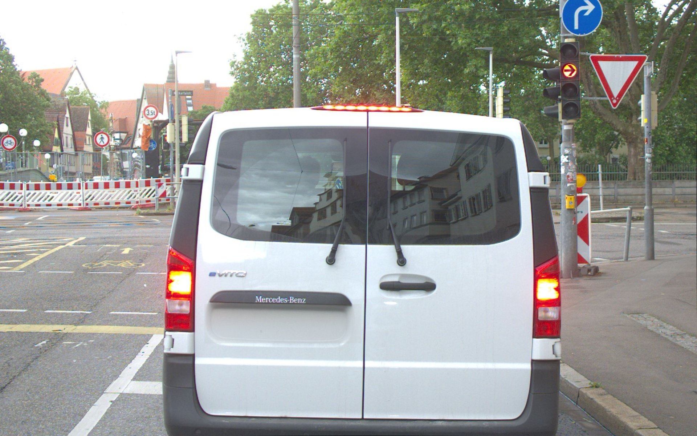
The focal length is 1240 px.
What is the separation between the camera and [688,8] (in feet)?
160

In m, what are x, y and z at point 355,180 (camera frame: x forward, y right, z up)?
(5.50, 0.04, 0.14)

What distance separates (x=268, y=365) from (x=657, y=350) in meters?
6.10

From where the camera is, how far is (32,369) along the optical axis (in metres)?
9.92

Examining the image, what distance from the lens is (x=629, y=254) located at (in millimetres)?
22981

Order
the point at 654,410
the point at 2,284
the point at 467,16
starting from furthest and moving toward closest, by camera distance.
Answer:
the point at 467,16 > the point at 2,284 > the point at 654,410

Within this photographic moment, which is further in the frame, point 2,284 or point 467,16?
point 467,16

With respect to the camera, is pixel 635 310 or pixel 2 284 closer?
pixel 635 310

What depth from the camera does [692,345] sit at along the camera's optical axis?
37.5ft

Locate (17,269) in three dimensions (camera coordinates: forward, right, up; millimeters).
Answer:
(18463, -4870, -823)

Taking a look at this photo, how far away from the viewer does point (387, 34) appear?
48.5 metres

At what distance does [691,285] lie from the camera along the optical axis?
1622 cm

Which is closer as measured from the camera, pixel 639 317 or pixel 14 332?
pixel 14 332

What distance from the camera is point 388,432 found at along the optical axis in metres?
5.41

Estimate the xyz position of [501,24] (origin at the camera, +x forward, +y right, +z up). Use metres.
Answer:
(44.68, 5.59, 6.75)

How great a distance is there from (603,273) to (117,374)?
10.1 meters

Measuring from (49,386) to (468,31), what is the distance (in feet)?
111

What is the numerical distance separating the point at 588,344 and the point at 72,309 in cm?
579

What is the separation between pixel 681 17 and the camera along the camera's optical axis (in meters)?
52.3

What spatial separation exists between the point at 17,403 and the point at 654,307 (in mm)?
8028

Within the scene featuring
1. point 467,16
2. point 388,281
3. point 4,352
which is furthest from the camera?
point 467,16

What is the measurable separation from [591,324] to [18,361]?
5629mm

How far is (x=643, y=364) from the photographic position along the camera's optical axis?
9852 mm
